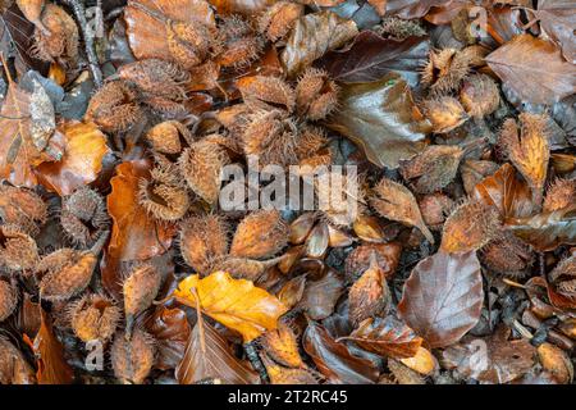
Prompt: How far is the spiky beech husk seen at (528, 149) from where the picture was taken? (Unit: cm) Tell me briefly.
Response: About 36.5 centimetres.

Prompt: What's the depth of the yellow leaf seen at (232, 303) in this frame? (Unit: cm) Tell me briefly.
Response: It's about 34.6 centimetres away.

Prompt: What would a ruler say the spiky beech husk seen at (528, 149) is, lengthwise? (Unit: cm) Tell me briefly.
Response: 3.2 centimetres end to end.

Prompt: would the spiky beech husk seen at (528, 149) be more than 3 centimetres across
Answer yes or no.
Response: no

